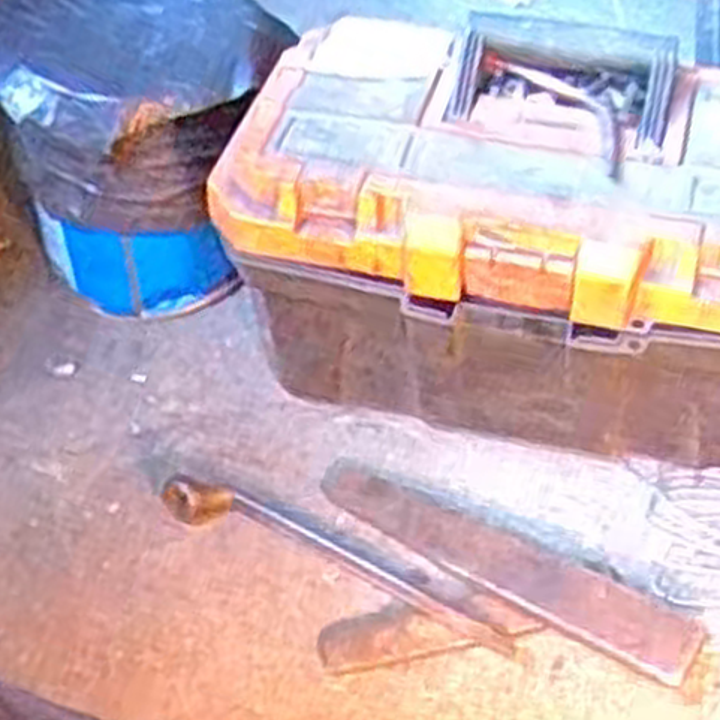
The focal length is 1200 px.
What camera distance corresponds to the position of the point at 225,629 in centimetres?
73.2

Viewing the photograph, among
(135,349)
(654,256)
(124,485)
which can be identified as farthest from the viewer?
(135,349)

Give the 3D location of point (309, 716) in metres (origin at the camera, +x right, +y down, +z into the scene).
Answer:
(-0.028, 0.203, 0.692)

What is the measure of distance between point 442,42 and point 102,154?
22.9 centimetres

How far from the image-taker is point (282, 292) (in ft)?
2.459

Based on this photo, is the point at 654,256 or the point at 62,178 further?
the point at 62,178

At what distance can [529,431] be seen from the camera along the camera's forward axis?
0.779 metres

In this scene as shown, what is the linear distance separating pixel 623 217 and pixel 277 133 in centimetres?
22.0

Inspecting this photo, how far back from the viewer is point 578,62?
73.1 centimetres

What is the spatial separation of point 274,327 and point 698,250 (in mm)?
287

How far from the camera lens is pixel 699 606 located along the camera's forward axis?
0.710 m

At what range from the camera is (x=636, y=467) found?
0.783 metres

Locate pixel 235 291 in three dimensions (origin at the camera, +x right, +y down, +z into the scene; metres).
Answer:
(-0.092, -0.052, 0.917)

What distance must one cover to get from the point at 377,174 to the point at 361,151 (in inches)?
0.94

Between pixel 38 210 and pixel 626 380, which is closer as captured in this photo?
pixel 626 380

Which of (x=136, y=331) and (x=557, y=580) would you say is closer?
(x=557, y=580)

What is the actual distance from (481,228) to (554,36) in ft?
0.554

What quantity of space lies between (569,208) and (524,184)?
3.2 centimetres

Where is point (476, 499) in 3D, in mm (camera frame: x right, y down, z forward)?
(77, 92, 788)

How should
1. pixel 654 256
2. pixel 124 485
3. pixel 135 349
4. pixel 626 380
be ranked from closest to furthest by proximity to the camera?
pixel 654 256 → pixel 626 380 → pixel 124 485 → pixel 135 349

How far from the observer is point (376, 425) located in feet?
2.724

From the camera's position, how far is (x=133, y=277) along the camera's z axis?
2.926ft

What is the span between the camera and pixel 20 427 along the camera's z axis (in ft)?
2.790
